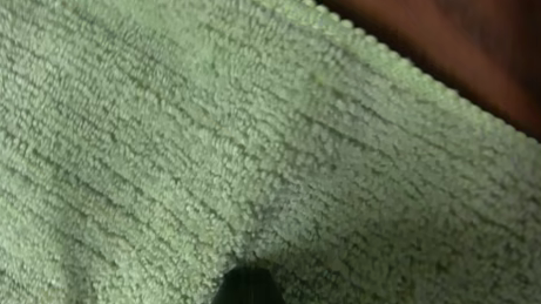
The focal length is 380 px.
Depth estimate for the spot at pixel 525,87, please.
85 mm.
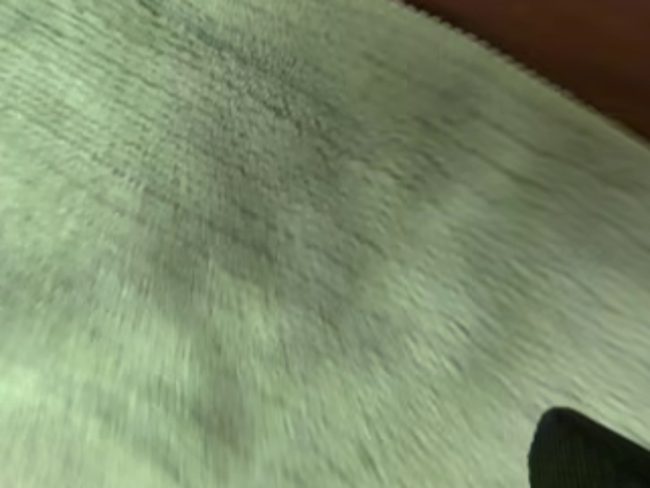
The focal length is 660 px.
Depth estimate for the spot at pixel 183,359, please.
170 mm.
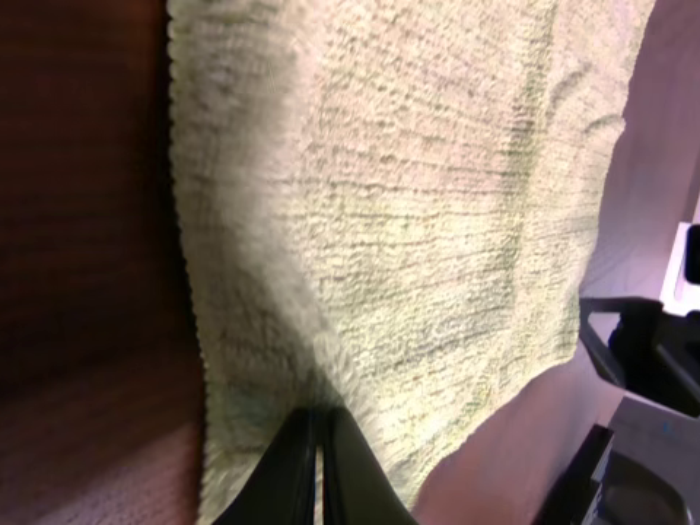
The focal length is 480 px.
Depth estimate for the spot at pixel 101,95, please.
65 mm.
